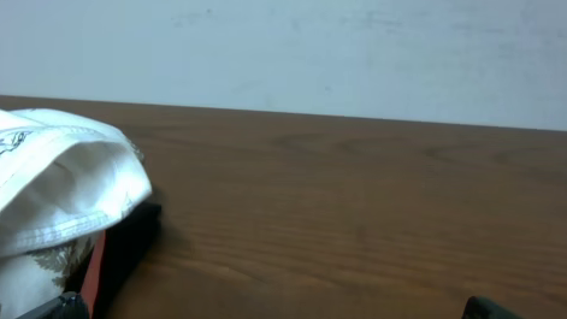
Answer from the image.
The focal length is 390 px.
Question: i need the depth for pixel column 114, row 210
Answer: 22.1 centimeters.

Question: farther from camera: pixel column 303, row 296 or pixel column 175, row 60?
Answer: It would be pixel column 175, row 60.

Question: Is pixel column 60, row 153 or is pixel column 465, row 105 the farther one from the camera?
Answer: Pixel column 465, row 105 is farther.

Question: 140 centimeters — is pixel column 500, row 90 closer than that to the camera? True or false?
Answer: true

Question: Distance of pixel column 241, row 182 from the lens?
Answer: I'd say 44.0 centimeters.

